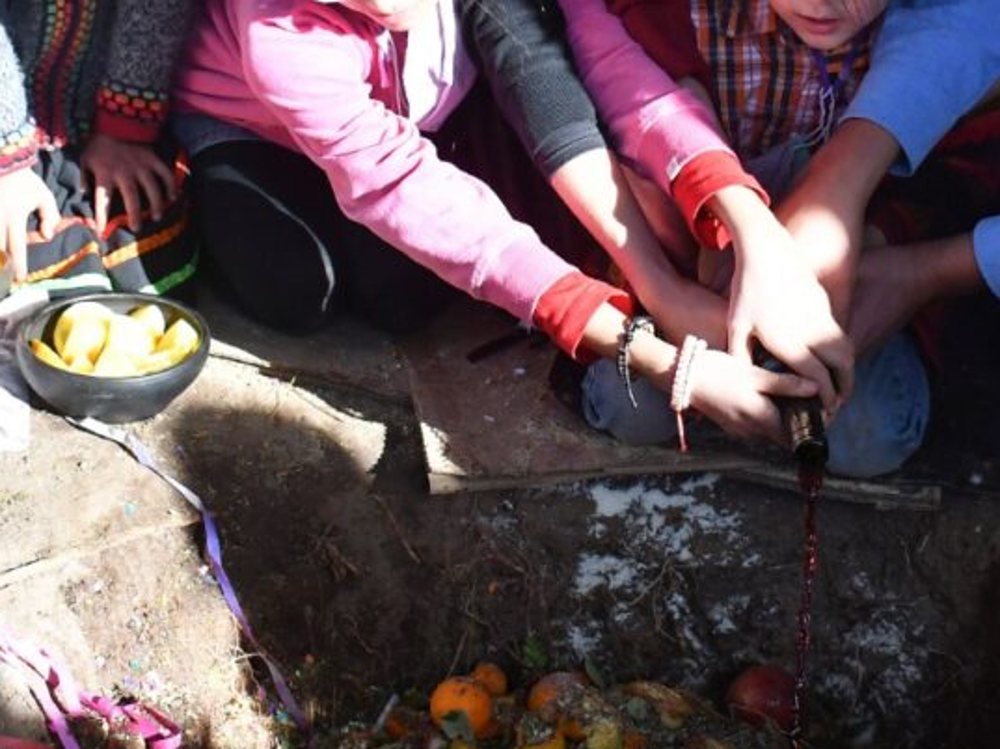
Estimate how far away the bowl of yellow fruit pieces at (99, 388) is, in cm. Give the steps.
Opposite edges: (14, 353), (210, 353)
Physical size: about 33.1 cm
Size in pixels = 210 - 14 = 196 px
Focal length: about 1770 px
Depth = focal length * physical size / size in pixels = 1770 * 33.1 / 196 = 298.9 cm
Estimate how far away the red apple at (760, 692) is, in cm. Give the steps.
Opposite edges: (726, 697), (794, 697)
Physical size: about 11.3 cm
Size in pixels = 794 - 726 = 68 px
Depth = focal length * physical size / size in pixels = 1770 * 11.3 / 68 = 294.1 cm
